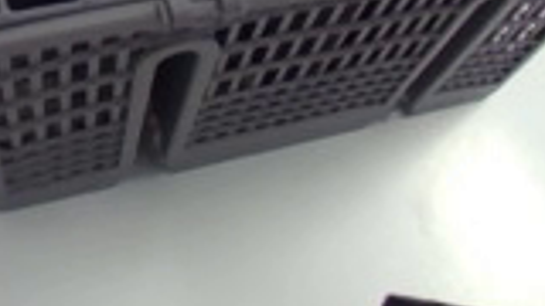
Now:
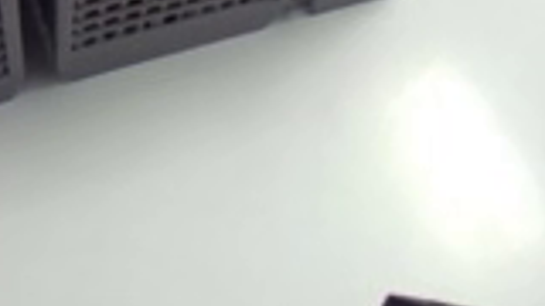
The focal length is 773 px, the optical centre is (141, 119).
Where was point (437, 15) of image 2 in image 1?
[523, 118]
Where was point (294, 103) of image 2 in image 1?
[386, 204]
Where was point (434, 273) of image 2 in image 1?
out of view
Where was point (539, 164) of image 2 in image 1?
out of view
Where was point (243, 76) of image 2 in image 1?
[339, 174]
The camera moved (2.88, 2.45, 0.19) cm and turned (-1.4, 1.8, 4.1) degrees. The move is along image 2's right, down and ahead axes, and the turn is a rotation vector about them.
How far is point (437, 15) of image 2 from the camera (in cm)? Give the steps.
Same point in image 1: (523, 118)
Lens distortion: too large to triangulate
Estimated depth ~ 30.2 cm
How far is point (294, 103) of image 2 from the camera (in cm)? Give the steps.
Same point in image 1: (386, 204)
Lens distortion: too large to triangulate
Estimated depth ~ 27.9 cm
